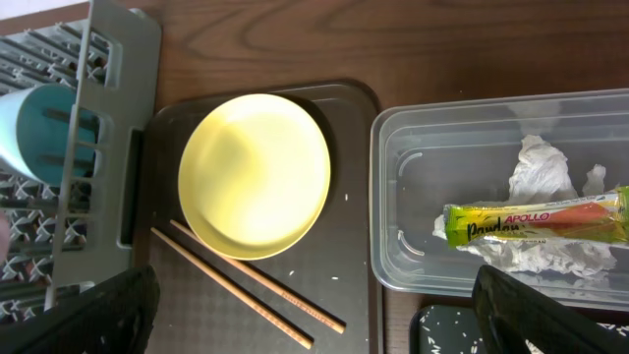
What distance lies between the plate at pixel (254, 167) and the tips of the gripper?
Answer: 29.2 centimeters
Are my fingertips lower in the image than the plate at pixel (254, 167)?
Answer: yes
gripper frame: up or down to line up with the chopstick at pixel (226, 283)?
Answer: down
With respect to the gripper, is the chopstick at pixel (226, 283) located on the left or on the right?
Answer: left
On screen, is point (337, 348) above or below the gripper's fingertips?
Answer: below
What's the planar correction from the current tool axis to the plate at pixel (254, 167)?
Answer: 6.9 centimeters left, then 7.6 centimeters down
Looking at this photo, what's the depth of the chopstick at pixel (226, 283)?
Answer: 36.1 centimeters
